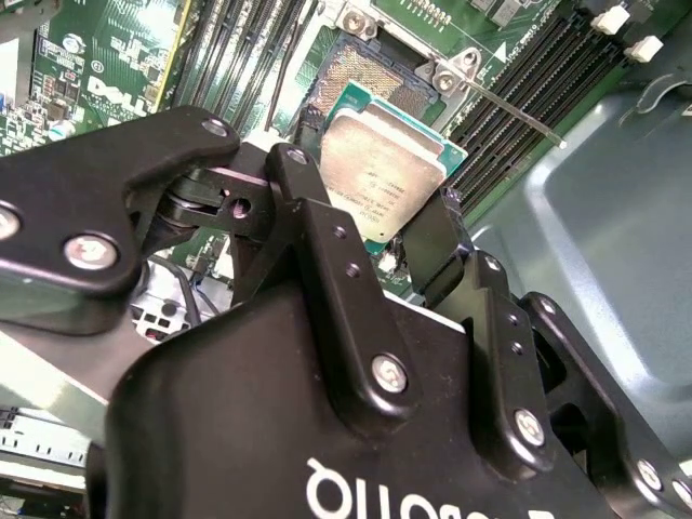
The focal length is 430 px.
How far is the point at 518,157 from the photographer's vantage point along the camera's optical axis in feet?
0.694

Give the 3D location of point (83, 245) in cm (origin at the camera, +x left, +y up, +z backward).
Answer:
(3.8, 0.2, -6.2)

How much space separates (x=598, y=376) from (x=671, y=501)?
30mm

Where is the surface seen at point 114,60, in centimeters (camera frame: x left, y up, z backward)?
(10.1, 8.7, -18.6)

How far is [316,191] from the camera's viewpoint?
10.6 centimetres

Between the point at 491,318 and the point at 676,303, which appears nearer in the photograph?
the point at 491,318

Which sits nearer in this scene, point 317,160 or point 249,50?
point 317,160

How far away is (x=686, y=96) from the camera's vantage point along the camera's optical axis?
0.162m

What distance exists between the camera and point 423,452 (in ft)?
0.225

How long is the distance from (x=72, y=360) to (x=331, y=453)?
39mm

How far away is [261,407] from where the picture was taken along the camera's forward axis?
0.061 meters

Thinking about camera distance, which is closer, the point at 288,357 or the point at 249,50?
the point at 288,357

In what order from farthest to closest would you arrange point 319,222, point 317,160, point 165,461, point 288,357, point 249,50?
point 249,50 > point 317,160 > point 319,222 > point 288,357 > point 165,461

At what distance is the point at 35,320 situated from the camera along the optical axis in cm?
5.9

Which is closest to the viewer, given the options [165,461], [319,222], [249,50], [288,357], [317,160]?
[165,461]

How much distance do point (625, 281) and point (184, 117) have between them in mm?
156

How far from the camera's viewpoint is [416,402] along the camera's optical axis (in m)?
0.067

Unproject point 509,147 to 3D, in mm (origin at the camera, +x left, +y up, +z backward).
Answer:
(-81, 54, -209)

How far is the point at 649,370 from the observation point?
0.134 m

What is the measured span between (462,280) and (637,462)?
0.058 m

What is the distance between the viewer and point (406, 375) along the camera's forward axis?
0.228ft

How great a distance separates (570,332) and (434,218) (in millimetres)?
55

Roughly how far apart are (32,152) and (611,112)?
21.7 cm
